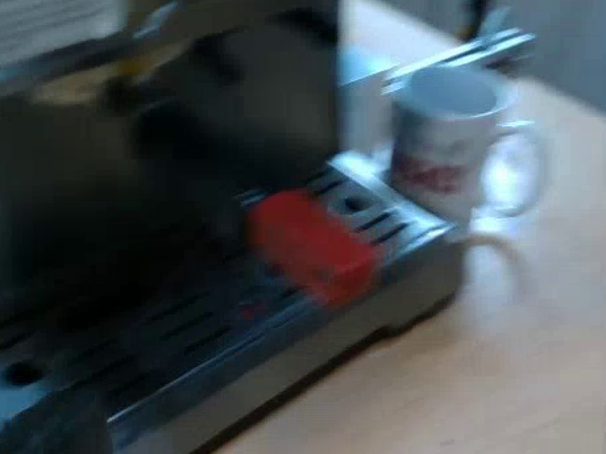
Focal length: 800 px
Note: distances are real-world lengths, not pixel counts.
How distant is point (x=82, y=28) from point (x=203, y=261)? 216 millimeters or so.
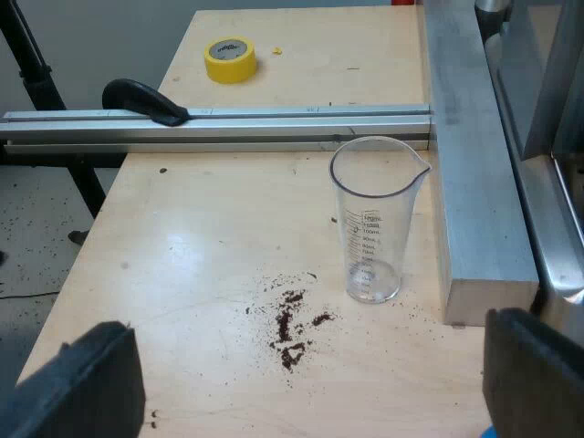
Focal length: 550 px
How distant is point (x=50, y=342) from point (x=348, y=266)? 214 millimeters or so.
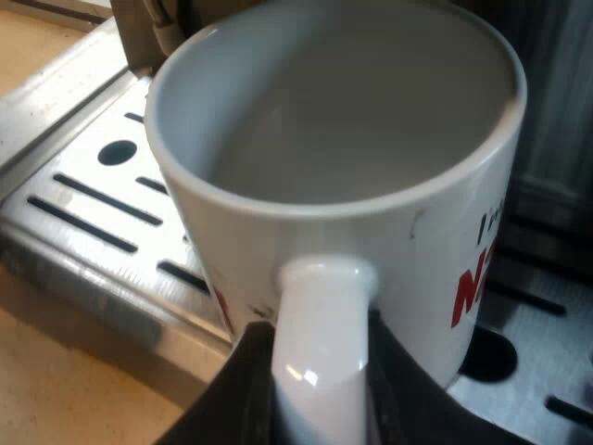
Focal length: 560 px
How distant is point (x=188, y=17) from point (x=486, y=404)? 206 millimeters or so.
